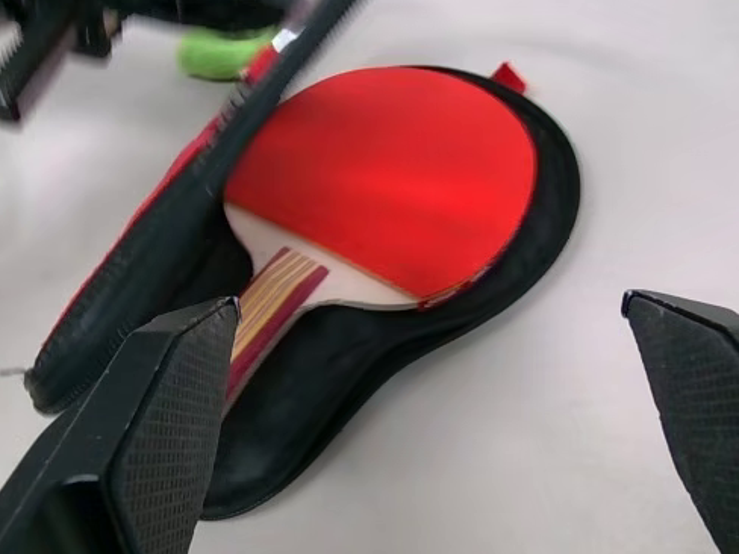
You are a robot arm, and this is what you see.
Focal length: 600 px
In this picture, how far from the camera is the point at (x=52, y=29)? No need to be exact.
0.19 m
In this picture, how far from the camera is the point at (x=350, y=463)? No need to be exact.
0.24 m
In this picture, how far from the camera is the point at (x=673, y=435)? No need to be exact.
0.09 m
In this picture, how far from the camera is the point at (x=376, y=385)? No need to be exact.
0.23 m
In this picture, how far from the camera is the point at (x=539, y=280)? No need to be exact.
0.27 m
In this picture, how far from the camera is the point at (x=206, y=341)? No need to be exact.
0.09 m
